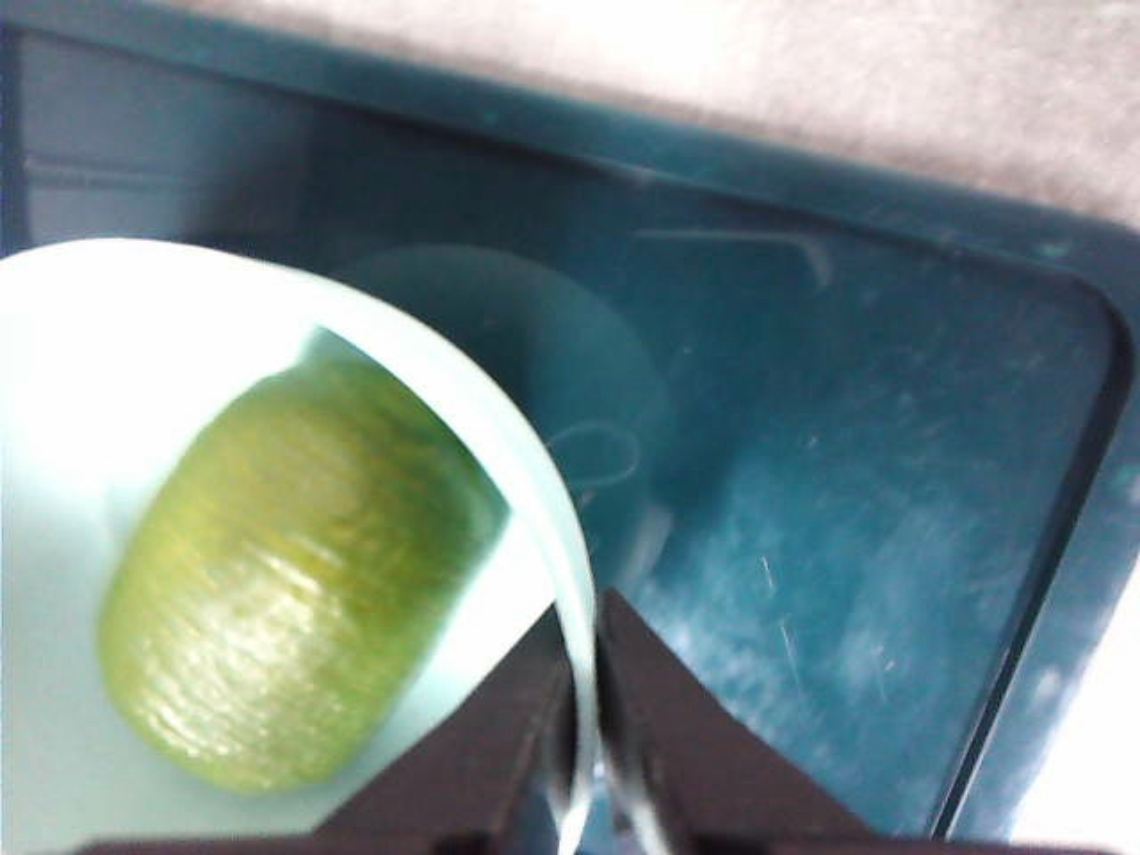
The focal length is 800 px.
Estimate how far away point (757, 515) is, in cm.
15.5
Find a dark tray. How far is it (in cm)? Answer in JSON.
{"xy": [855, 446], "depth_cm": 14.9}
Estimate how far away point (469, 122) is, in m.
0.15
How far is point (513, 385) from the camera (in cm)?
15.7
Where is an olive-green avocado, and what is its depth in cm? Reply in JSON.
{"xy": [294, 579], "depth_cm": 12.0}
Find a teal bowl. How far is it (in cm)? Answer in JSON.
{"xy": [105, 358], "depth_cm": 13.1}
